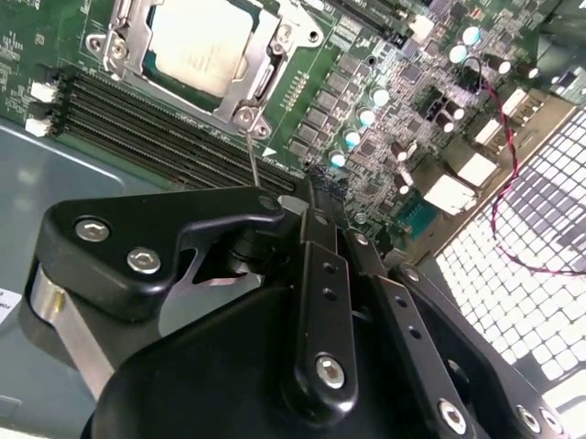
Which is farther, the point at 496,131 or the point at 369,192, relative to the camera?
the point at 369,192

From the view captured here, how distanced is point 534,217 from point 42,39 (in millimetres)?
249

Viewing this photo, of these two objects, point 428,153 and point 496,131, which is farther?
point 428,153

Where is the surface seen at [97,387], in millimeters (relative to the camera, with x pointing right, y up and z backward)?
(-35, -31, -66)

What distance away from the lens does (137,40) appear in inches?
6.82

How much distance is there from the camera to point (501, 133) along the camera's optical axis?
0.19 meters

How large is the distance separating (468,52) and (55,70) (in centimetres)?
20.2

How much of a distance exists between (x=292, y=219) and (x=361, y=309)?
3.8 cm

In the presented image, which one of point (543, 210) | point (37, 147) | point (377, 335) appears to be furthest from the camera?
point (37, 147)

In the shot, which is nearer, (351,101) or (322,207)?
(322,207)

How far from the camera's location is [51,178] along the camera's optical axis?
0.616ft

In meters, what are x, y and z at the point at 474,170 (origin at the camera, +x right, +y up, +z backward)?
(0.095, 0.024, -0.187)

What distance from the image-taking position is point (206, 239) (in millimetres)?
94

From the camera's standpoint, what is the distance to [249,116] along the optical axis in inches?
7.69

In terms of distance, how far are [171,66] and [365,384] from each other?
0.17 metres

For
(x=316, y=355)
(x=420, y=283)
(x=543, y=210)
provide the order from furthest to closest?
(x=543, y=210), (x=420, y=283), (x=316, y=355)

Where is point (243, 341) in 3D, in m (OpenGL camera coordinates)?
(-0.009, -0.024, -0.069)

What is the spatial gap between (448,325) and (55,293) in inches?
3.75

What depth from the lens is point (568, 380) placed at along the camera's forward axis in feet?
0.39

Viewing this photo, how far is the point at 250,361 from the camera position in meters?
0.07

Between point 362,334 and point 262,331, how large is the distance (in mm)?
26

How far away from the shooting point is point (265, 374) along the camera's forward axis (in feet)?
0.21

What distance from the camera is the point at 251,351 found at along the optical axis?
68 mm
